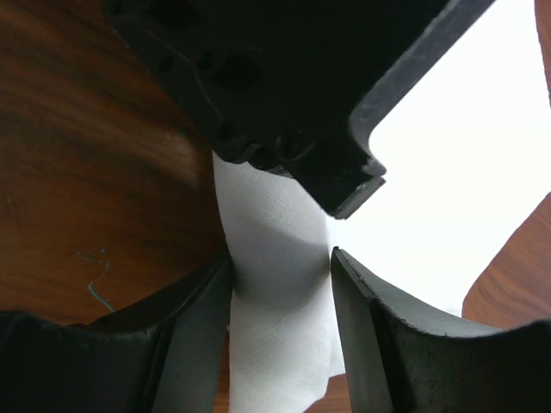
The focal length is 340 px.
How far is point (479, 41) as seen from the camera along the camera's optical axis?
0.174 metres

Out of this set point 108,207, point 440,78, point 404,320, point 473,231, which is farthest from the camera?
point 473,231

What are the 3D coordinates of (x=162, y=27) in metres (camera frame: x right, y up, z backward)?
(-0.021, 0.032, -0.059)

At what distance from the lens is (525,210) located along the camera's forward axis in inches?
10.41

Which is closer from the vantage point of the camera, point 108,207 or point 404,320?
point 404,320

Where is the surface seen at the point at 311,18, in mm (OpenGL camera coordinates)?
(3, 24, -41)

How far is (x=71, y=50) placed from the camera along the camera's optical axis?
0.101 metres

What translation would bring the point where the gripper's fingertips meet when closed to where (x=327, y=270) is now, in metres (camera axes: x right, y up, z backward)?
(0.023, -0.010, -0.011)

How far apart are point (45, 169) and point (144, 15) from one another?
0.073m

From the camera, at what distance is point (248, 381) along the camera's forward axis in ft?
0.546

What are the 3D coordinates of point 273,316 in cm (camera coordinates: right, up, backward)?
(-0.4, -4.8, -15.6)

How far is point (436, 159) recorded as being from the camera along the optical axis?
0.190m

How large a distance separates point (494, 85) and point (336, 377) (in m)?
0.209

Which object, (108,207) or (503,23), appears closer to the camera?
(108,207)

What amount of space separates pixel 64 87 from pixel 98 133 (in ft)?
0.054

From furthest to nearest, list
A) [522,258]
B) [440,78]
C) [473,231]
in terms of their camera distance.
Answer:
[522,258], [473,231], [440,78]

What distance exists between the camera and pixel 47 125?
0.343ft

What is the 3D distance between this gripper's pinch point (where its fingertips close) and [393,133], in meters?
0.082

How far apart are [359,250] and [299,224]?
57 millimetres

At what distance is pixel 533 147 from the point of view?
0.775 feet

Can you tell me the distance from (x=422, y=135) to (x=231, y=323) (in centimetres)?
13.6

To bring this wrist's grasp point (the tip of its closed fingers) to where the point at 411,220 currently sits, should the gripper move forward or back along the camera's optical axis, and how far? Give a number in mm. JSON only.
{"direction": "forward", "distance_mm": 49}

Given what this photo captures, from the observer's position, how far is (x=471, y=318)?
308 mm

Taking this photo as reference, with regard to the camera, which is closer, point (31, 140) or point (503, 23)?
point (31, 140)

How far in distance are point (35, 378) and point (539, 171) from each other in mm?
312

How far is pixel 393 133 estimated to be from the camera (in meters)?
0.168

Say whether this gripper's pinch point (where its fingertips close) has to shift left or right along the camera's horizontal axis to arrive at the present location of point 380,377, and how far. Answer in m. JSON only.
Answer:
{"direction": "right", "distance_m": 0.022}
